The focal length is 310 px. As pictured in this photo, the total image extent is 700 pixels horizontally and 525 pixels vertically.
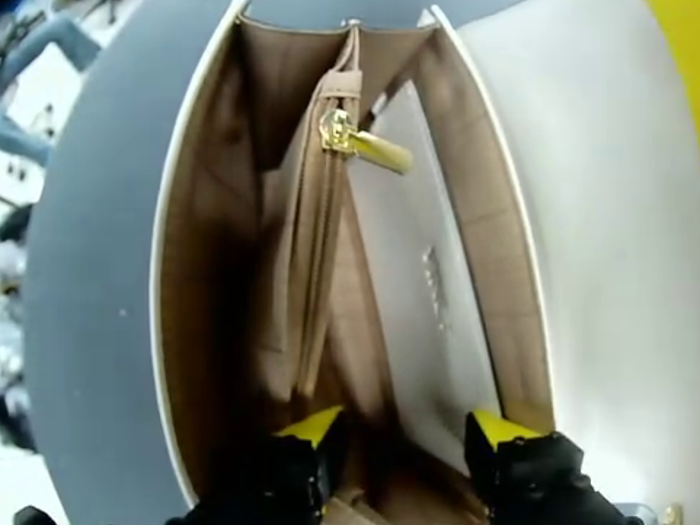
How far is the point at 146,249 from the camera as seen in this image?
6.40 inches

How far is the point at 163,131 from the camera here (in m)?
0.176

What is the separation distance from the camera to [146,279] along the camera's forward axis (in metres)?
0.160

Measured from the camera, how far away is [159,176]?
171 millimetres
